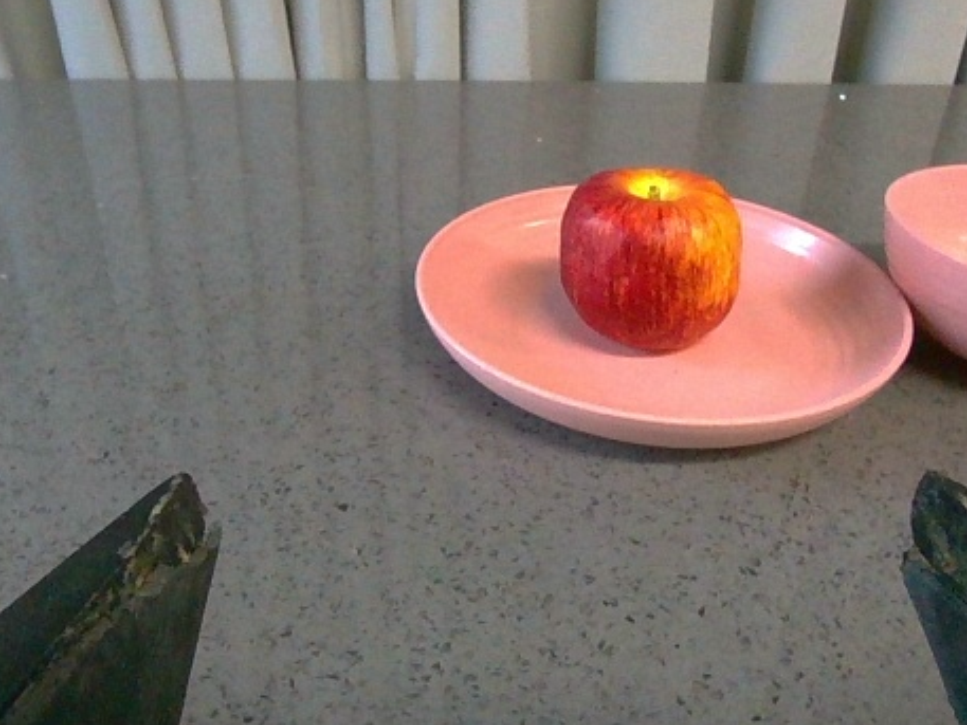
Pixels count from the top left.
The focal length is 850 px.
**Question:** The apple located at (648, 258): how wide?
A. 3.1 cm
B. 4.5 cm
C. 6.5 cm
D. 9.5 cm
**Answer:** C. 6.5 cm

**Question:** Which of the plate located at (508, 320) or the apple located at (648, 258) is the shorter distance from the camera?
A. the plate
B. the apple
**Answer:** B. the apple

